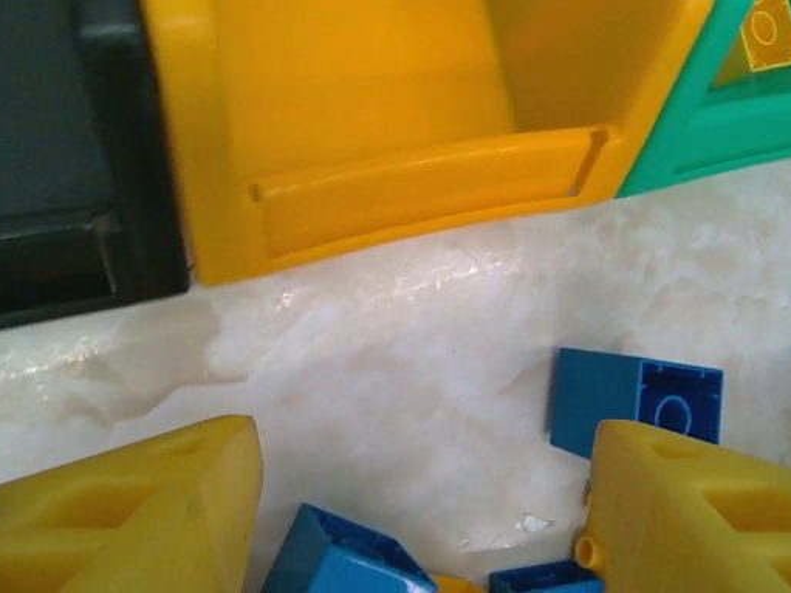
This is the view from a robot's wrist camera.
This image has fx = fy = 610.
Is less or more of the blue brick at <598, 387> found on the photo's left half than on its right half? -> less
If the gripper must move away from the blue brick at <598, 387>, should it shift left or right in this view? -> left
